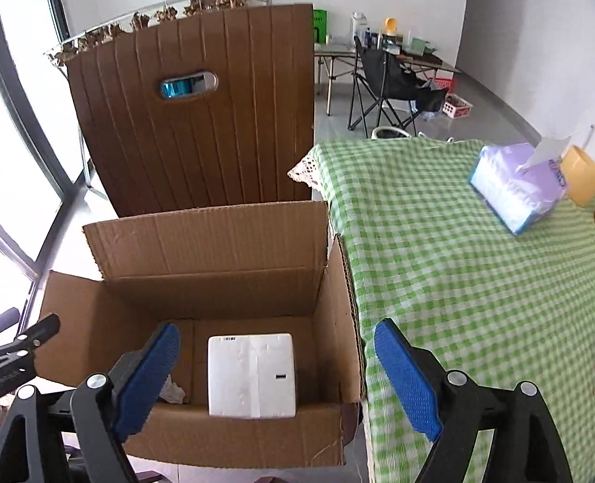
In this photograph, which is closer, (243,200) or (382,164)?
(382,164)

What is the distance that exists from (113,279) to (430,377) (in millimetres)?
367

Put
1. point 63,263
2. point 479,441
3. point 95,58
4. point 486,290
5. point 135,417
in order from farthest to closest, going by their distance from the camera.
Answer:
point 63,263
point 95,58
point 486,290
point 479,441
point 135,417

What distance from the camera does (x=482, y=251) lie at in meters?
0.239

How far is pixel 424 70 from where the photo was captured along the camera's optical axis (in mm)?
1531

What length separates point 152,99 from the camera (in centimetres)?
34.4

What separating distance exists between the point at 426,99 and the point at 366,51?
1.300 ft

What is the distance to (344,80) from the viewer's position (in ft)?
6.073

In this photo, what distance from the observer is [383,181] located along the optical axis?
0.293 m

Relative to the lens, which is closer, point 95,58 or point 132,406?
point 132,406

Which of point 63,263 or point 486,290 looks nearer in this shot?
point 486,290

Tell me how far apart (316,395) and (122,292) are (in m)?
0.328

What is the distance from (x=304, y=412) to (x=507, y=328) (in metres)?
0.203

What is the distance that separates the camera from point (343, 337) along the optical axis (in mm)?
235

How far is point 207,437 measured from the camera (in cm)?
22.1

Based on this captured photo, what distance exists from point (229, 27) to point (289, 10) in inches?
3.54

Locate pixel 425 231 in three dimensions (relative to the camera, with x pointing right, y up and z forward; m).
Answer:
(0.125, 0.010, 0.253)

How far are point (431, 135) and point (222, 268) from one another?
1.967 metres

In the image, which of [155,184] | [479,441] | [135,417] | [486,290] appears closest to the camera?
[135,417]

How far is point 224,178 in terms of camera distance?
45.5 cm

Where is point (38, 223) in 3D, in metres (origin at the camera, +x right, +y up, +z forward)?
(-1.508, 0.117, 1.112)

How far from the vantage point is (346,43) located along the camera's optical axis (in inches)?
65.56

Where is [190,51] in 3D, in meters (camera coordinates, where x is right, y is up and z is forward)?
(-0.150, 0.280, 0.317)
